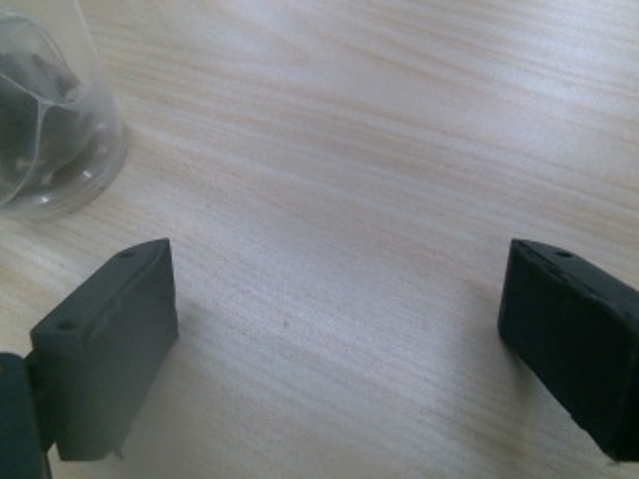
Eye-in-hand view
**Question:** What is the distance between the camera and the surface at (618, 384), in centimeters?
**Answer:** 6.4 cm

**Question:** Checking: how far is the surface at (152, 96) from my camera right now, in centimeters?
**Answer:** 13.9 cm

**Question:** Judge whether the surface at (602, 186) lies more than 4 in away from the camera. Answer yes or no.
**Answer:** Yes

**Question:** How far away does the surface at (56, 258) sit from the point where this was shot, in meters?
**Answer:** 0.110 m

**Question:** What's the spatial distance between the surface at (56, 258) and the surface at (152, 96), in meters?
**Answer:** 0.061 m

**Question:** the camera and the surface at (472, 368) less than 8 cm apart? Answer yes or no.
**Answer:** No

